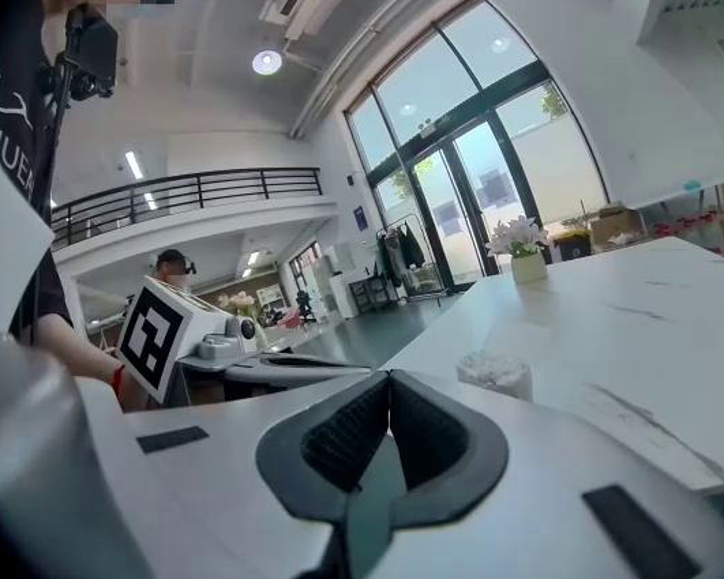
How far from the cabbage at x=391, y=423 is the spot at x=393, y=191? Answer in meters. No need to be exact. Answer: Not in frame
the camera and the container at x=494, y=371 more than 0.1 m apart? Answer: Yes
